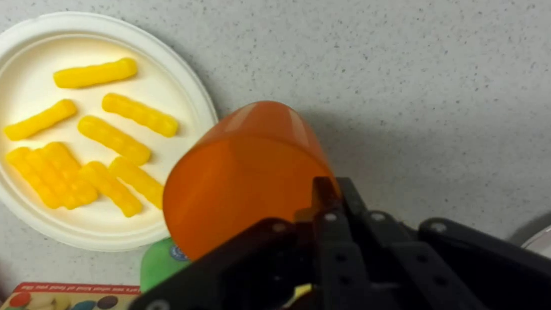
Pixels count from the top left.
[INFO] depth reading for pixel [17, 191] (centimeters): 27
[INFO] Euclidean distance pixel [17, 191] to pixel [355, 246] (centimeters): 27
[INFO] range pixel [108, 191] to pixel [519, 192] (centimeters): 32
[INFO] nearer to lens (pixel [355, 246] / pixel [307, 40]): pixel [355, 246]
